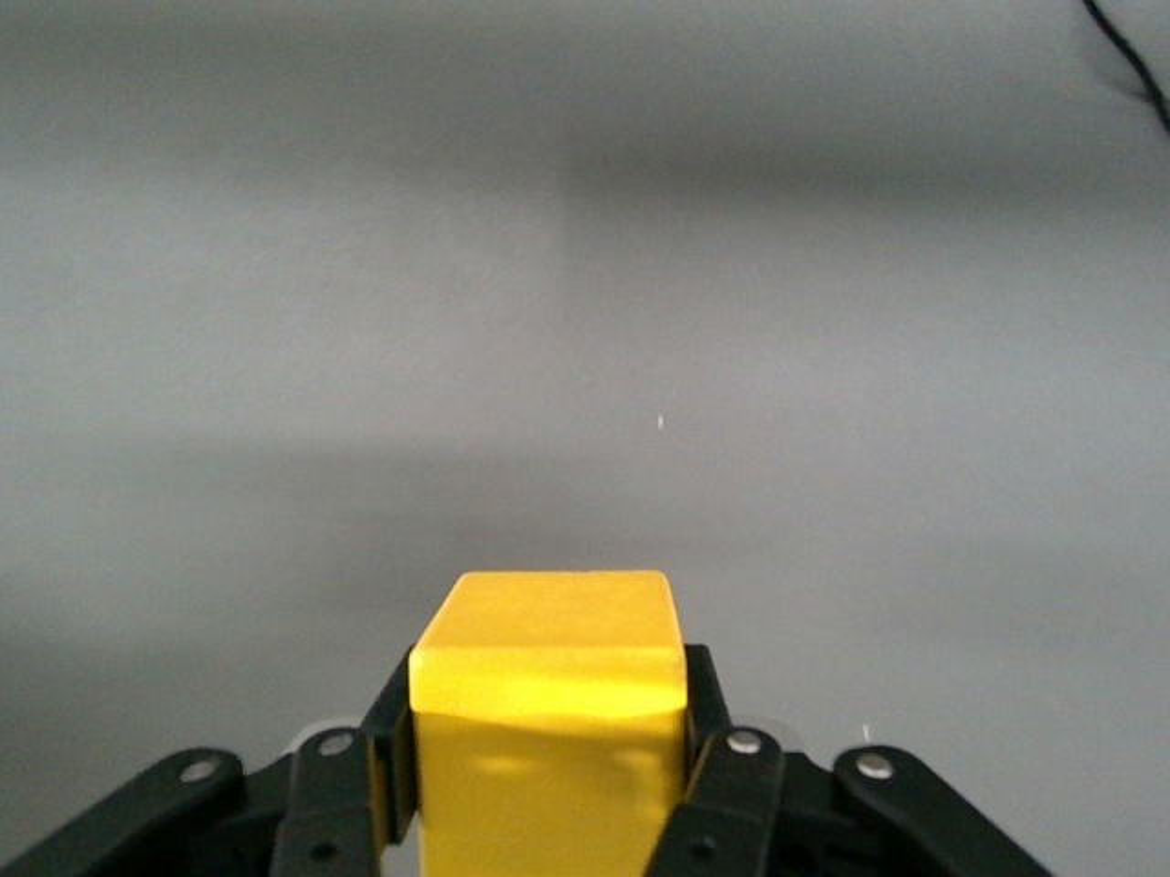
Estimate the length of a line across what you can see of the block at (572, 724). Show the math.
Actual size ~ 4.9 cm
Edge pixels: (415, 724), (682, 724)
Size in the image = 682 - 415 = 267 px
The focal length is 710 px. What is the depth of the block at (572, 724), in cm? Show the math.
Distance from the camera = focal length * actual size / size in the image = 710 * 4.9 / 267 = 13.0 cm
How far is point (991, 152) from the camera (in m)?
0.37
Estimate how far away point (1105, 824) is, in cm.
43.2
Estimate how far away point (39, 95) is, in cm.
40.6
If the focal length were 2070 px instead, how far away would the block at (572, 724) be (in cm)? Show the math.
Distance from the camera = focal length * actual size / size in the image = 2070 * 4.9 / 267 = 38.0 cm
